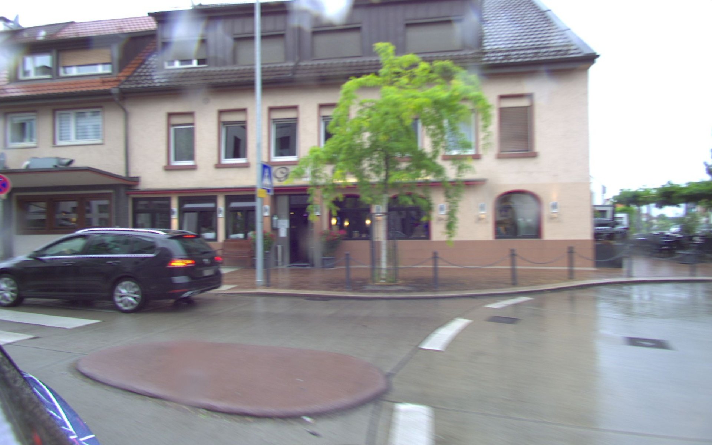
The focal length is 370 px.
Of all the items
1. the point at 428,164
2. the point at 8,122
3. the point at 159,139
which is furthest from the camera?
the point at 8,122

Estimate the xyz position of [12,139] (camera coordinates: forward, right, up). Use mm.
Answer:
(14936, -13662, 3207)

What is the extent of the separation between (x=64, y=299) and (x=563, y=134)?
553 inches

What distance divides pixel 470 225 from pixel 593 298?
4406 mm

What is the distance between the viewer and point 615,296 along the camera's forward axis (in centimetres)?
1180

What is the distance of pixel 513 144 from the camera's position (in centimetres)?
1244

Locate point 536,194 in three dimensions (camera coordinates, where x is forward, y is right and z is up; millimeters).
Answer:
(12315, 6187, 870)

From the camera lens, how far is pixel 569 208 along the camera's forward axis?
1209 cm

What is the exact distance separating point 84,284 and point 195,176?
7.60 m

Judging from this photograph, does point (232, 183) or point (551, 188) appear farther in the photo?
point (232, 183)

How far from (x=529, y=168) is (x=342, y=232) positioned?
6.54 meters

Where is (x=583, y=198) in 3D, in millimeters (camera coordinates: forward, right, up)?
(12036, 7575, 725)

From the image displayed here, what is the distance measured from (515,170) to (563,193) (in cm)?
169

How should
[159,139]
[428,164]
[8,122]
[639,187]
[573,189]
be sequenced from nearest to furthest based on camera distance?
1. [428,164]
2. [573,189]
3. [159,139]
4. [8,122]
5. [639,187]

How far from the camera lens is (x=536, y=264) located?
39.8 feet

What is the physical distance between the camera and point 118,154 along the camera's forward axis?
14134 millimetres

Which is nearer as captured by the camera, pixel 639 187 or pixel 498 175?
pixel 498 175

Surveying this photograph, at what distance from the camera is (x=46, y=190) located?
13771 millimetres

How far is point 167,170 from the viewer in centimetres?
1374

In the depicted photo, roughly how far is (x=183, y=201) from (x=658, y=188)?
19.5 meters

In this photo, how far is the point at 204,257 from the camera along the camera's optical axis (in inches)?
272

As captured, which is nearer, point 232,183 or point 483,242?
point 483,242

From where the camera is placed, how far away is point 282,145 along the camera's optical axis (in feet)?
48.9
